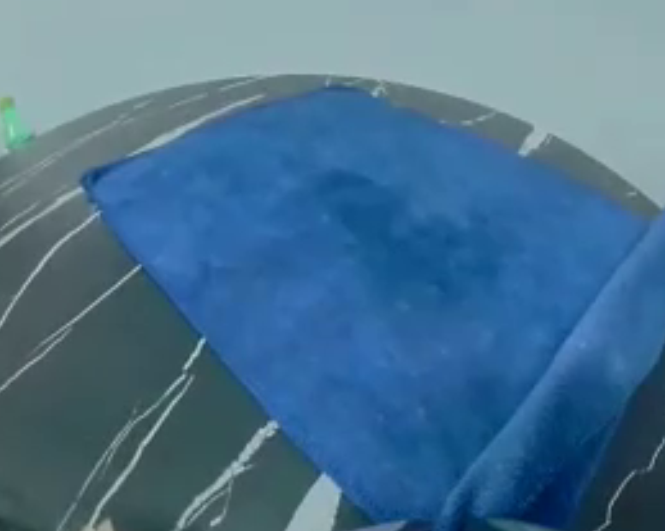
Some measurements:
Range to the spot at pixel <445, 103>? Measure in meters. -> About 0.429 meters
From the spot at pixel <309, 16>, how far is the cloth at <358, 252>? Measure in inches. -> About 27.5 inches
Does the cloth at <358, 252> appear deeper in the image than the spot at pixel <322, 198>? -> No
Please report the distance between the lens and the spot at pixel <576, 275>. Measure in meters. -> About 0.209 meters
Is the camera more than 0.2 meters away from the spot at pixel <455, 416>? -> No
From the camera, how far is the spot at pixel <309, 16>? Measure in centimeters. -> About 73.6 centimeters
